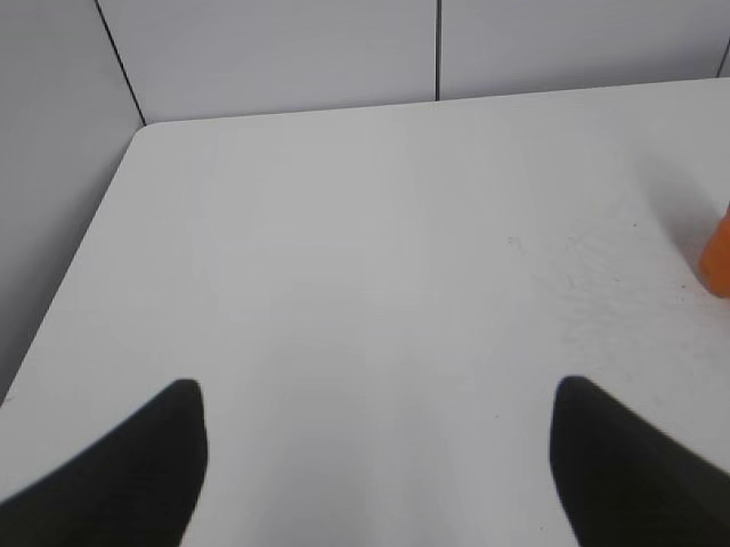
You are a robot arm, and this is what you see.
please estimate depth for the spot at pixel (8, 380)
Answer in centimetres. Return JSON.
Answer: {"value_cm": 52.2}
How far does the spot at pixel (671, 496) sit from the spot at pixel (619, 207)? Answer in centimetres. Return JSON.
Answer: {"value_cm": 54.1}
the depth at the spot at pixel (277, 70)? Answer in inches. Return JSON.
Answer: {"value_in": 28.2}
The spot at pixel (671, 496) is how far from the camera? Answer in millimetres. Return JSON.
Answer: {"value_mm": 77}
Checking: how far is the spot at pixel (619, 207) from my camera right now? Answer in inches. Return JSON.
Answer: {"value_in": 22.3}
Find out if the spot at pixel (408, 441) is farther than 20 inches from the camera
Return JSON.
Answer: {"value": false}
